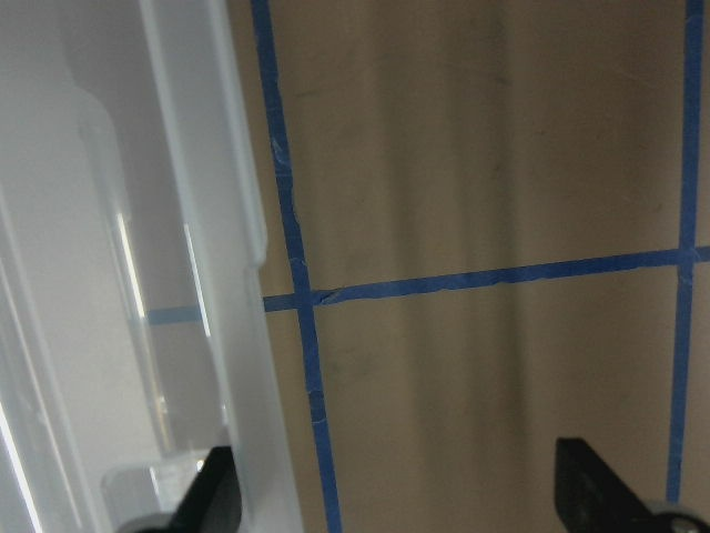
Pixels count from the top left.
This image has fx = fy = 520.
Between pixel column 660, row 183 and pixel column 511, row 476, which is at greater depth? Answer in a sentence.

Pixel column 511, row 476 is the farther one.

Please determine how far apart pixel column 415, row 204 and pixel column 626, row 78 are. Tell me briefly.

0.138 m or so.

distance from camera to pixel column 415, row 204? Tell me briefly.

Estimated at 0.307 m.

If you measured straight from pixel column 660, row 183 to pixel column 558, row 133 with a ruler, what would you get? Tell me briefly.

Roughly 0.071 m.

